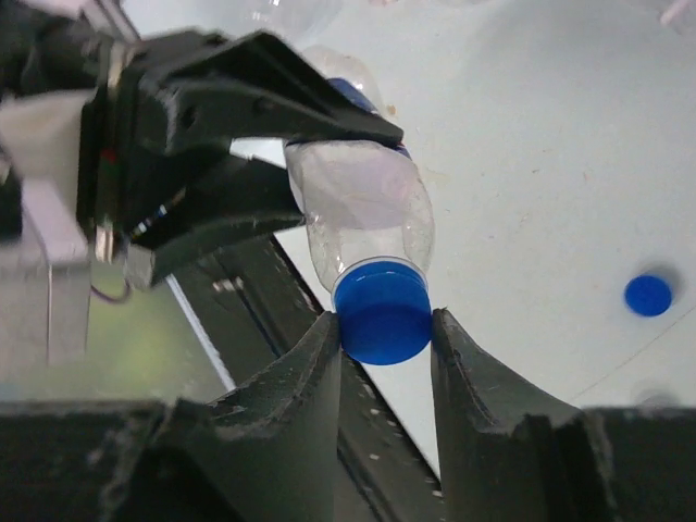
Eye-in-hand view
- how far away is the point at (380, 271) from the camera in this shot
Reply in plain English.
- Its depth is about 14.0 centimeters.
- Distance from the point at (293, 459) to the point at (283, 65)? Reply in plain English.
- It comes to 19.0 centimeters.
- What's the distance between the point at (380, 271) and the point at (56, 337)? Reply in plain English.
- I'd say 8.9 centimeters.
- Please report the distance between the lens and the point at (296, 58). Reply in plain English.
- It's 21.8 centimeters away.
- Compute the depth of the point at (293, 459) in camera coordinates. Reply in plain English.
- Close to 6.6 centimeters.
